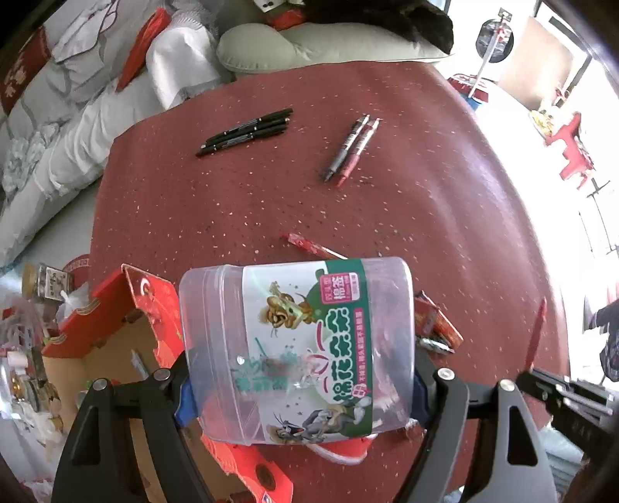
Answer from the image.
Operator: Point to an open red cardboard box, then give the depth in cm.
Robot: 113,328, 23.6 cm
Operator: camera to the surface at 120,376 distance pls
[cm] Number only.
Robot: 23.0
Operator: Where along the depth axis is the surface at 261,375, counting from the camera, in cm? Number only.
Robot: 7.0
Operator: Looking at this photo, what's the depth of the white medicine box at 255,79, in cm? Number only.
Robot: White medicine box not visible
